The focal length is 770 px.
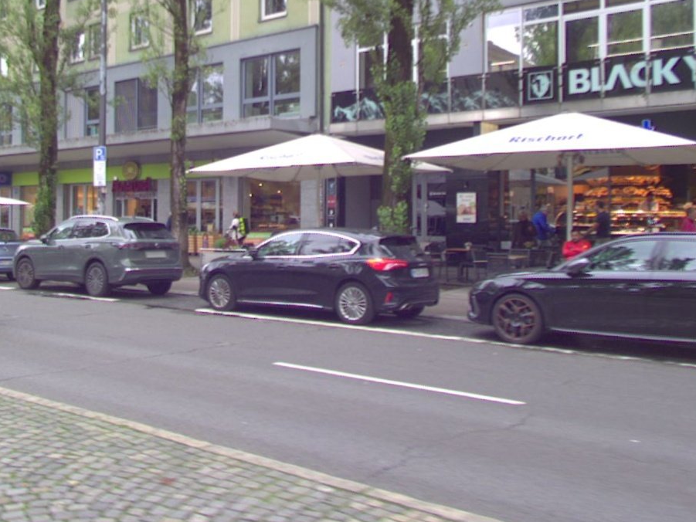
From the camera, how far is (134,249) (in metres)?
15.0

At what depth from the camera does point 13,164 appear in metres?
34.5

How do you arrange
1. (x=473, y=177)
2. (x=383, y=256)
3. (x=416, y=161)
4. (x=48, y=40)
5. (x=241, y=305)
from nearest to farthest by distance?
(x=383, y=256), (x=241, y=305), (x=416, y=161), (x=473, y=177), (x=48, y=40)

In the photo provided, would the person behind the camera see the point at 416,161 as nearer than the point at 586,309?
No

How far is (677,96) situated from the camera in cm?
1804

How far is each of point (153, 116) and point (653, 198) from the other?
1834 cm

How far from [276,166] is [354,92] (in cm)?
717

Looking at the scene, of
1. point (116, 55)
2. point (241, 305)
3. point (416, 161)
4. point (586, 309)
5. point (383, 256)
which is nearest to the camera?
point (586, 309)

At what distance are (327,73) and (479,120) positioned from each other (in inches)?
253

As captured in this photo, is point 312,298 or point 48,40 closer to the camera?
point 312,298

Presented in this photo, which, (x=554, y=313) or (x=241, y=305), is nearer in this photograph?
(x=554, y=313)

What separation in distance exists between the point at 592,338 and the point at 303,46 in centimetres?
1726

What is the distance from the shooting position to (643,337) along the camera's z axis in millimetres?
9491

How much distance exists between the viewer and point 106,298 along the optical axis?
15.1 meters

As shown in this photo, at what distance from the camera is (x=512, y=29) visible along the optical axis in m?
21.8

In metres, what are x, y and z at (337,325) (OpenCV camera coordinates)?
(-0.18, 0.93, 11.73)

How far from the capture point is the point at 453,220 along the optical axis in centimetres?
2291

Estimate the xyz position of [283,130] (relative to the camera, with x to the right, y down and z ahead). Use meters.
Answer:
(-2.06, -4.04, 24.43)

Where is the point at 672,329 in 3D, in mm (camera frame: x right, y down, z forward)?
(3597, 717, 9307)

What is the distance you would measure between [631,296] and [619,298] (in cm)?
12

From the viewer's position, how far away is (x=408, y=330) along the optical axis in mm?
11589

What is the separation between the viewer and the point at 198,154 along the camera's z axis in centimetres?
2853

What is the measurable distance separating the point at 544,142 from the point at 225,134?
12.8m
